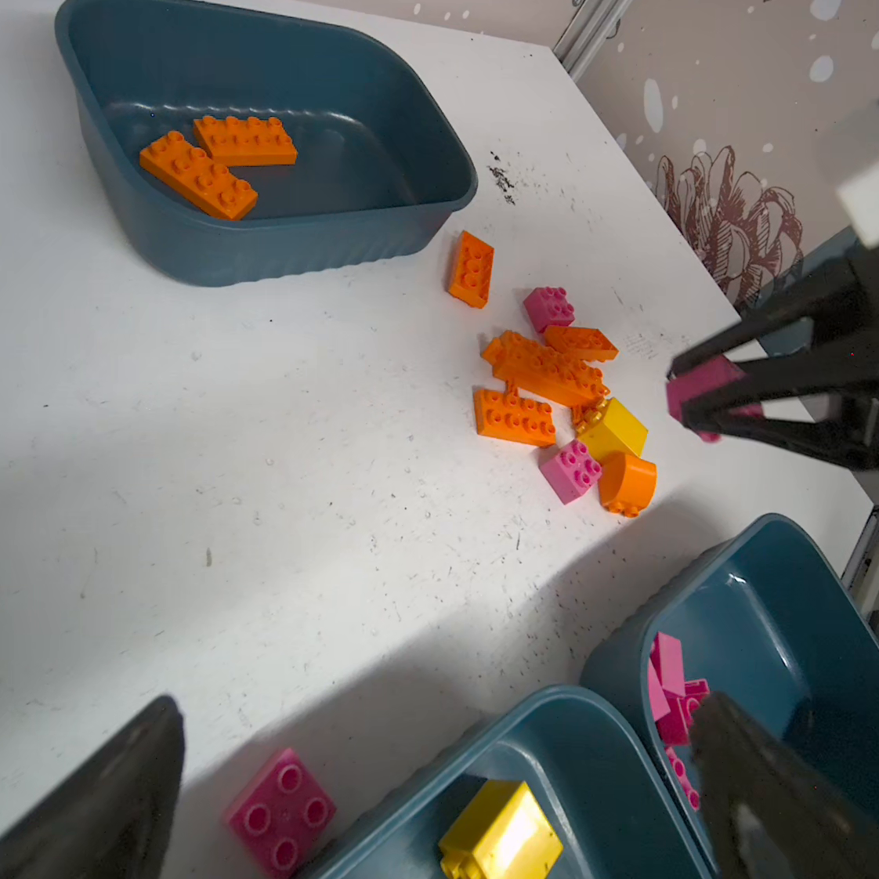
Question: If the two objects were actually the same size, which would look smaller in the image, the orange brick near (x=255, y=142) or the pink lego near (x=280, y=811)?
Answer: the orange brick

Question: If the arm slides the orange brick near (x=255, y=142) to the left in the image, does that move it away from or toward the pink brick near (x=573, y=472)?
Answer: away from

Question: If we want the pink brick near (x=573, y=472) and the pink lego near (x=280, y=811) less likely to touch, which way should the pink lego near (x=280, y=811) be nudged sideways in the picture, left or right?
Answer: left

